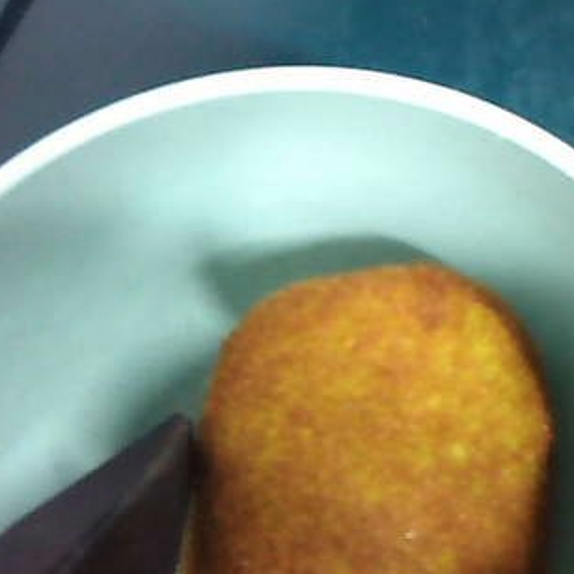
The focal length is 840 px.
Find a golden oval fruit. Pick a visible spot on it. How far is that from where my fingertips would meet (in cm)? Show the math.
Where the fingertips would meet: at (402, 435), depth ~ 12.3 cm
Golden oval fruit: at (373, 464), depth ~ 11.7 cm
Forward = object depth - fingertip depth = 11.7 - 12.3 = -0.6 cm
Right of the fingertips ~ -0.4 cm
Down from the fingertips ~ 0.2 cm
Total distance = sqrt(forward**2 + right**2 + down**2) = sqrt((-0.6)**2 + (-0.4)**2 + 0.2**2) = 0.7 cm
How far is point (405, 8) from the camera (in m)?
0.17
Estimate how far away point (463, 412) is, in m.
0.12
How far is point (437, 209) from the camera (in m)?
0.13
